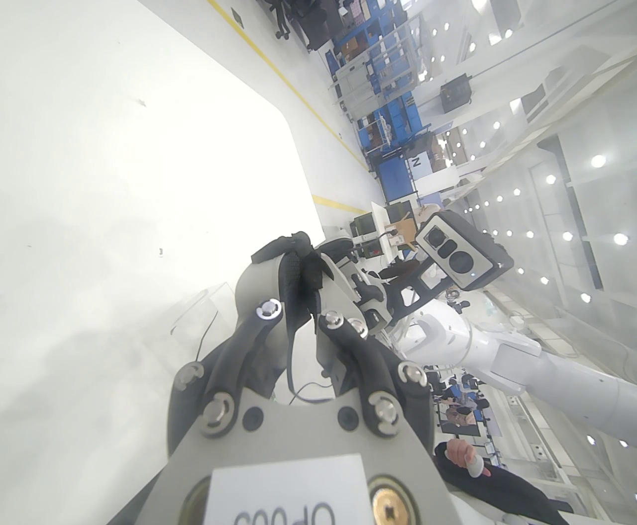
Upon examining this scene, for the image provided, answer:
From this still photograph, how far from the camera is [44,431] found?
0.538 ft

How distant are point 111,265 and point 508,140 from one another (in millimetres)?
7395

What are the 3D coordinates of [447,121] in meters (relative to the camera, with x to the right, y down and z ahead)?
(2.982, -2.953, 4.697)

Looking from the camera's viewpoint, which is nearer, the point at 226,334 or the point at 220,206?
the point at 226,334

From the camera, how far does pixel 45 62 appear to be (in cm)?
22.1

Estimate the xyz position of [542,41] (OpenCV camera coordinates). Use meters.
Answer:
(4.115, -3.831, 3.863)

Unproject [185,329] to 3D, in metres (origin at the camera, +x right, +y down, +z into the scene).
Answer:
(-0.147, 0.084, 0.270)

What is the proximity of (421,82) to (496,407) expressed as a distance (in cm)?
693.4

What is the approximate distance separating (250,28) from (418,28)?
4.308 meters

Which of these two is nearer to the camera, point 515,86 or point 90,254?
point 90,254

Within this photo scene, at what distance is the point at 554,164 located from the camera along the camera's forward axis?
4610 millimetres

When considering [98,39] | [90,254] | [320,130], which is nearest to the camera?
[90,254]

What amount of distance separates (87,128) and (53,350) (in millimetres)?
225

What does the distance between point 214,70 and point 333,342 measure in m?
0.590

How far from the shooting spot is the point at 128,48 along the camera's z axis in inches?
11.92

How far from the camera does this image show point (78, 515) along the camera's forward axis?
166 millimetres

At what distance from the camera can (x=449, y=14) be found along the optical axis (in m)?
4.447

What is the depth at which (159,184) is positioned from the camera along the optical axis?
291 mm

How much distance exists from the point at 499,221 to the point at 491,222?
0.163 meters

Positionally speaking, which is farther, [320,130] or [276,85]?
[320,130]

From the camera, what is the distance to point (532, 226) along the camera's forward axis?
5251 mm

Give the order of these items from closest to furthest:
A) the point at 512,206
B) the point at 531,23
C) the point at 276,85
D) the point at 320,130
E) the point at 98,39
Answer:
the point at 98,39 < the point at 276,85 < the point at 320,130 < the point at 531,23 < the point at 512,206

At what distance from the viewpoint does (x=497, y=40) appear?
14.178 ft
